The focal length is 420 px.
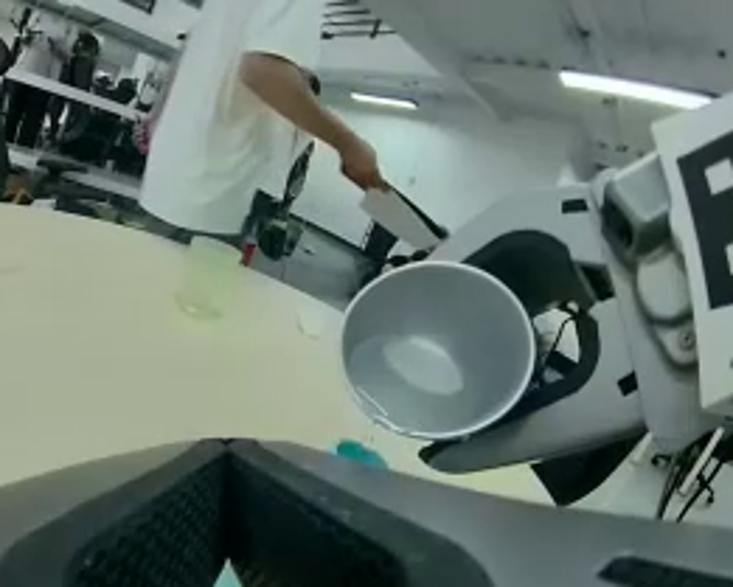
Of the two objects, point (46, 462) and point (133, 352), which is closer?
point (46, 462)

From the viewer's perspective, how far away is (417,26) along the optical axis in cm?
363.5

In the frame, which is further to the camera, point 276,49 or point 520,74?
point 520,74

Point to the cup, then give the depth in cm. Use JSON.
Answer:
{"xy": [436, 346], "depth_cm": 21.0}

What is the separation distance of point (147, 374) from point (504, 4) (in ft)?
12.503

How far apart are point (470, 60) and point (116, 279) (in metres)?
4.763

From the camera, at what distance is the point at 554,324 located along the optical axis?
11.944 feet

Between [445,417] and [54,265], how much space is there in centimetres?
53.4

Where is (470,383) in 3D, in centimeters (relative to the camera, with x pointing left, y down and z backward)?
(-4.8, 4.1, -20.2)

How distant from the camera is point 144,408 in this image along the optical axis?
1.078 ft

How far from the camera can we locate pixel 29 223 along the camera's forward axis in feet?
1.811

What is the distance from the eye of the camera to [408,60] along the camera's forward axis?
4.836m

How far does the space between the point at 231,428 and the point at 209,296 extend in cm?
25.5

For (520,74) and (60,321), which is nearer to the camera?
(60,321)

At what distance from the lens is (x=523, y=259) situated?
211 mm

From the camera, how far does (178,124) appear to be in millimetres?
865

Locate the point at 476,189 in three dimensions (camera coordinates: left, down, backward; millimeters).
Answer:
(-1343, -1212, -5194)

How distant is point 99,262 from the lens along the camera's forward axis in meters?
0.557
